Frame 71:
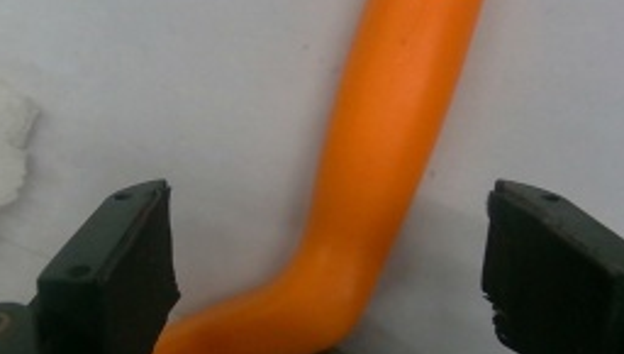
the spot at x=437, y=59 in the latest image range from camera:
11.5 cm
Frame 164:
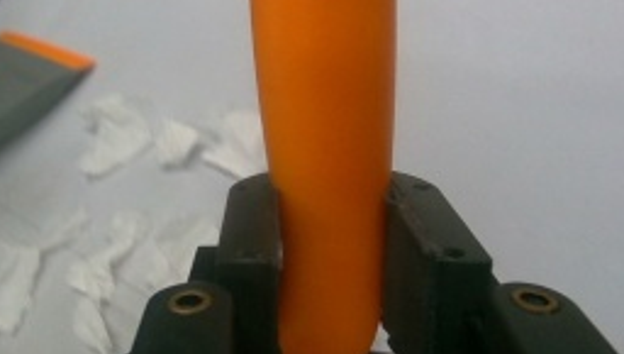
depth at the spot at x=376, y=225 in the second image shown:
9.6 cm
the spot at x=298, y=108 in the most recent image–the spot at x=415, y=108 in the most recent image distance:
20.5 cm
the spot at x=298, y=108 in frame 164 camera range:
8.7 cm
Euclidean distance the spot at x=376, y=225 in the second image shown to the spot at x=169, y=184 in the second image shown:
24.4 cm
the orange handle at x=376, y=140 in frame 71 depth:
11.4 cm
